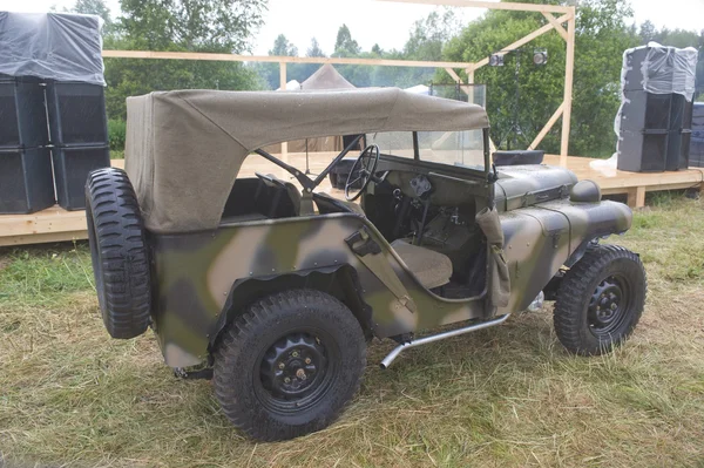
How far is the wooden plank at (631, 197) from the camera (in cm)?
884.4
